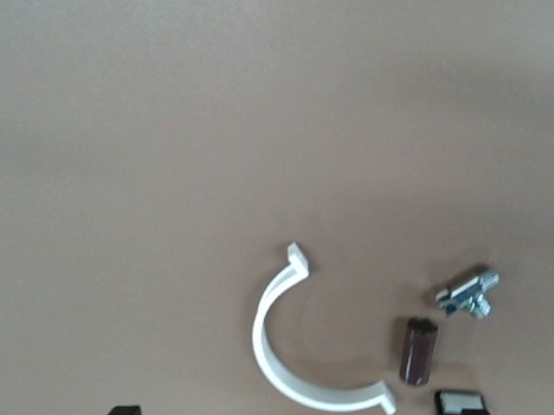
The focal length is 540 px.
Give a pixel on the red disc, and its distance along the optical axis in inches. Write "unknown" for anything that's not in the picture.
unknown
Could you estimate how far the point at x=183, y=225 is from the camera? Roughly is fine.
20 inches
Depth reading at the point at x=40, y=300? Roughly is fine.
21 inches
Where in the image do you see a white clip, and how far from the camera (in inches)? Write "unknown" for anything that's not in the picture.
x=278, y=374, 21 inches
